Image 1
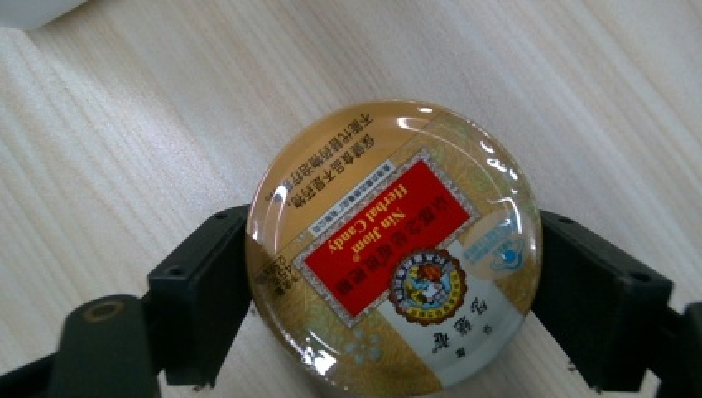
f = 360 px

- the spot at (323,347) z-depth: 8.5 cm
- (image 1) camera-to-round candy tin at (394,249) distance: 8.4 cm
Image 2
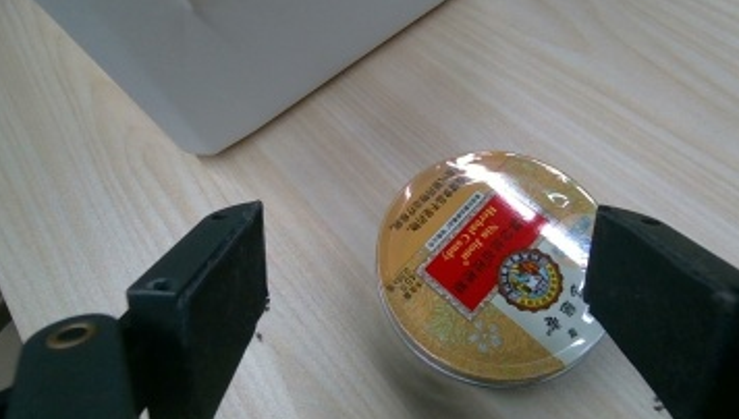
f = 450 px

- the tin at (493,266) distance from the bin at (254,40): 10.6 cm
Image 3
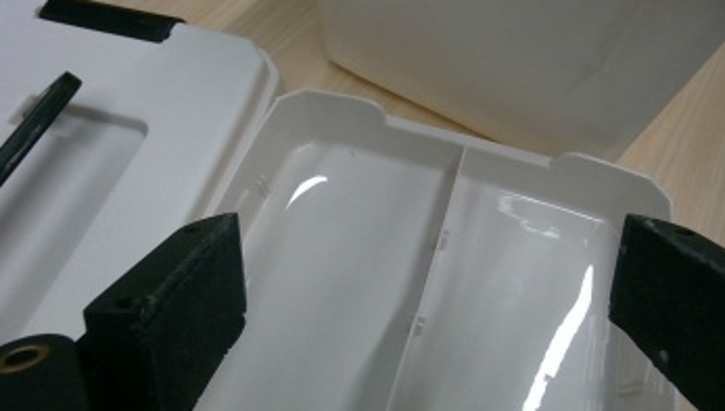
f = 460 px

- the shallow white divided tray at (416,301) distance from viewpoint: 18.8 cm
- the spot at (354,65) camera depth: 23.4 cm
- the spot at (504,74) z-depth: 18.2 cm
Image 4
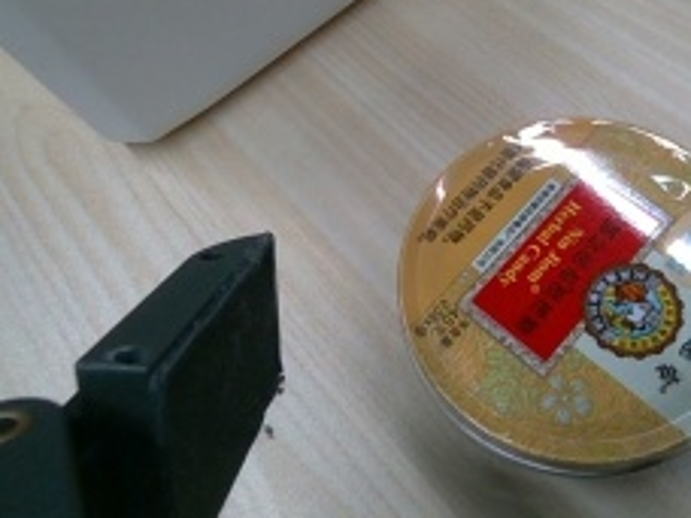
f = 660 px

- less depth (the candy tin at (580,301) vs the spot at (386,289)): the candy tin at (580,301)
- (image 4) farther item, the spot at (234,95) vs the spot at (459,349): the spot at (234,95)
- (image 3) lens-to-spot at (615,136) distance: 17.5 cm
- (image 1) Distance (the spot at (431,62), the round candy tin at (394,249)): 5.9 cm
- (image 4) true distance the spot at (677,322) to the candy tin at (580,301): 1.8 cm
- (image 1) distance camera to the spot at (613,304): 6.5 cm
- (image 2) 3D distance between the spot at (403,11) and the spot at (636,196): 11.8 cm
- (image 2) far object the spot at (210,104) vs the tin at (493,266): the spot at (210,104)
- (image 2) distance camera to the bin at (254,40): 15.0 cm
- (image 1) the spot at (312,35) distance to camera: 10.7 cm
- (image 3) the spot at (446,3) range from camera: 17.1 cm
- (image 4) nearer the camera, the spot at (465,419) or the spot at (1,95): the spot at (465,419)
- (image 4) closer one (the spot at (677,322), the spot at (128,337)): the spot at (128,337)
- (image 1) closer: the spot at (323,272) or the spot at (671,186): the spot at (323,272)
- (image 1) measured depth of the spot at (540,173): 10.8 cm
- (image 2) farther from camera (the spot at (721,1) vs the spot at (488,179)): the spot at (721,1)
